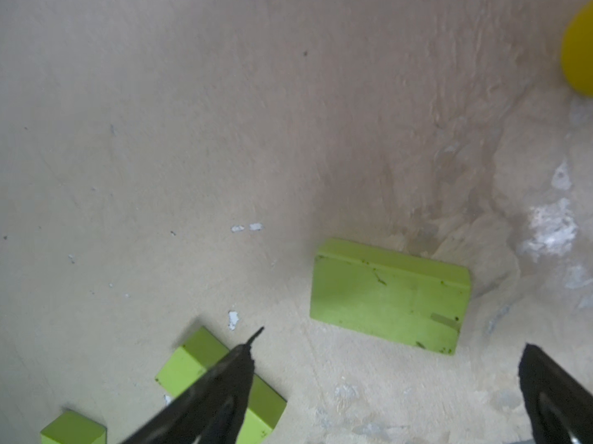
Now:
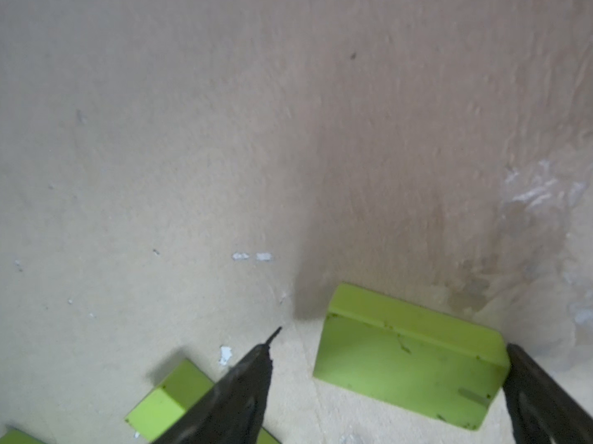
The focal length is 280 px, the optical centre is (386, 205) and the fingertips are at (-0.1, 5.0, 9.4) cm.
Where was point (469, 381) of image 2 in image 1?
[439, 306]
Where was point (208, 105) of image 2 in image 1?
[204, 107]
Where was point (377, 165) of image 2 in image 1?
[334, 137]
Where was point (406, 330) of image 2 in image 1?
[380, 265]
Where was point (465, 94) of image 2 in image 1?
[392, 70]
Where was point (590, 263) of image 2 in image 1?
[518, 198]
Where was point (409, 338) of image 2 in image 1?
[383, 271]
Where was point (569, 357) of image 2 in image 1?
[518, 288]
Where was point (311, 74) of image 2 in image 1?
[276, 72]
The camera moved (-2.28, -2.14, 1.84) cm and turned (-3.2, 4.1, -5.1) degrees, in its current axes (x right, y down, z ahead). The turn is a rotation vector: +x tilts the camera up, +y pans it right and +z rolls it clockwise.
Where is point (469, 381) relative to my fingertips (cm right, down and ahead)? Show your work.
Match in image 1: (439, 306)
Lens distortion: small
With the camera's turn undone = (439, 306) rotated by (3.2, -4.1, 5.1) degrees = (410, 291)
Shift in y = 291 - 381 = -90 px
Pixels from centre = 291 - 205 = 86 px
Depth = (focal length × move down - pixels from centre × move ahead) / shift = (280 × (-2.14) - 86 × 1.84) / (-90) = (-599.2 - 158.24) / (-90) = -757.44 / (-90) = 8.4 cm
Right of the camera ≈ 2.5 cm
Down from the camera ≈ 5.0 cm
From the fingertips = (right, down, depth) - fingertips = (2.5, 5.0, 8.4) - (-0.1, 5.0, 9.4) = (2.6, 0.0, -1.0) cm
Would the fingertips close on that exact spot? maybe
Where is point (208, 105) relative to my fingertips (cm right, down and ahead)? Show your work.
Match in image 1: (204, 107)
Lens distortion: small
With the camera's turn undone = (204, 107) rotated by (3.2, -4.1, 5.1) degrees = (180, 65)
Shift in y = 65 - 105 = -40 px
Pixels from centre = 65 - 205 = -140 px
Depth = (focal length × move down - pixels from centre × move ahead) / shift = (280 × (-2.14) - (-140) × 1.84) / (-40) = (-599.2 - (-257.6)) / (-40) = -341.6 / (-40) = 8.5 cm
Right of the camera = (x - centre x) × depth / focal length = (208 - 386) × 8.5 / 280 = -5.4 cm
Down from the camera = (y - centre y) × depth / focal length = (105 - 205) × 8.5 / 280 = -3.0 cm
From the fingertips = (right, down, depth) - fingertips = (-5.4, -3.0, 8.5) - (-0.1, 5.0, 9.4) = (-5.3, -8.0, -0.9) cm
Would the fingertips close on that exact spot? no
